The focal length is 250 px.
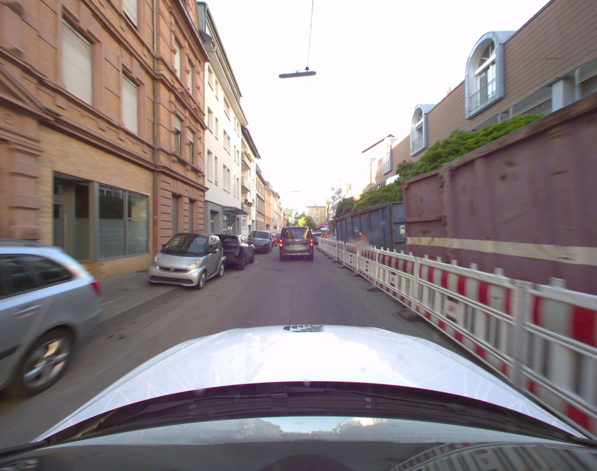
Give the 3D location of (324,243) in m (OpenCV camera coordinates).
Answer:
(2.04, 0.62, 19.55)

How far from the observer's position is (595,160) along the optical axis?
1.93 metres

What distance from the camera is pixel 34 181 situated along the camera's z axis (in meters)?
5.41

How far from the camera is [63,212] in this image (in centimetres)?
688

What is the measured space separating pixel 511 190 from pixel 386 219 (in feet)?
14.3

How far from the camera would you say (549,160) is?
227cm

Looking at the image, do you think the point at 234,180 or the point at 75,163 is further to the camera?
the point at 234,180

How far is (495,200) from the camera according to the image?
3034 mm

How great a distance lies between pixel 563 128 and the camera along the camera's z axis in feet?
7.07

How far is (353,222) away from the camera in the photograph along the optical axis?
10.1 meters

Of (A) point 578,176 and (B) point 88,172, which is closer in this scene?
(A) point 578,176

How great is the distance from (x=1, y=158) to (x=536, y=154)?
861 centimetres

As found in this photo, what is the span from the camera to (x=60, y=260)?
280cm

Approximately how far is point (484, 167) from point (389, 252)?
293 centimetres

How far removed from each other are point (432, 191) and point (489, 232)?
1.48m

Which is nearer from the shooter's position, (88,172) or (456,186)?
(456,186)

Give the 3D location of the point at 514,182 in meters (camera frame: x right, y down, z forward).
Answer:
(2.40, -0.58, 2.72)

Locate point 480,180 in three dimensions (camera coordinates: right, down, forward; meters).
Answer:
(2.40, -0.72, 3.23)

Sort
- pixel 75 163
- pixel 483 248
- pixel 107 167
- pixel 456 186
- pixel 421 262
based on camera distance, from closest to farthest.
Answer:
pixel 483 248, pixel 456 186, pixel 421 262, pixel 75 163, pixel 107 167

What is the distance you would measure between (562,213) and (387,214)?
16.0 ft

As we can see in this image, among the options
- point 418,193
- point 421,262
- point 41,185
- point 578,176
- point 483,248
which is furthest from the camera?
point 41,185

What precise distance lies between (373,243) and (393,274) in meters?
2.87

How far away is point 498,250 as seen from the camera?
10.0 feet
